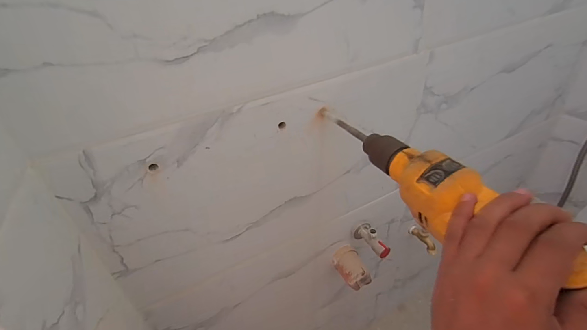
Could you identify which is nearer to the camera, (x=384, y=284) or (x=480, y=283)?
(x=480, y=283)

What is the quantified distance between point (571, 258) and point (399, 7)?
38.8 centimetres

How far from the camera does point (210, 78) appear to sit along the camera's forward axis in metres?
0.36

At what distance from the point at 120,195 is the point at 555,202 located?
1.19 meters

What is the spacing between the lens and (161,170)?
39.2cm

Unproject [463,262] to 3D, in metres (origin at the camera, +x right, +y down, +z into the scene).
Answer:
(0.126, 0.072, 0.221)

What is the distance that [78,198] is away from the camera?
0.36m

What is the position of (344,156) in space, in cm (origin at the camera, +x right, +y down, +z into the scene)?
(9.2, -1.6, 53.2)

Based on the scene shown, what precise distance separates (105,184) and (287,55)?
28.5 centimetres

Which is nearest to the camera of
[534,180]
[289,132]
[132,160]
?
[132,160]

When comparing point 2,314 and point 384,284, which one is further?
point 384,284

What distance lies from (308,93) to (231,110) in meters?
0.12

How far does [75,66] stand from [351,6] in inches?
13.40

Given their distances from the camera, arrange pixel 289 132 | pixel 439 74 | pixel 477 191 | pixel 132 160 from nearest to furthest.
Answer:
pixel 477 191 → pixel 132 160 → pixel 289 132 → pixel 439 74

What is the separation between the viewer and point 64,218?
0.35 metres

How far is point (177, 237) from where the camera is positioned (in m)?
0.46

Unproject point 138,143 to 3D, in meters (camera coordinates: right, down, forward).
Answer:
(-0.191, -0.027, 0.362)

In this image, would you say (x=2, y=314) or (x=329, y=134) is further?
(x=329, y=134)

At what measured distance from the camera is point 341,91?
470 millimetres

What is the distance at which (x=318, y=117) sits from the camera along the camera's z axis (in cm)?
47.1

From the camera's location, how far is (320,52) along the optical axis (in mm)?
418

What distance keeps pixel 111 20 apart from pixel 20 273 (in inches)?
9.58

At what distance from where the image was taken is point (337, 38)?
0.42 meters
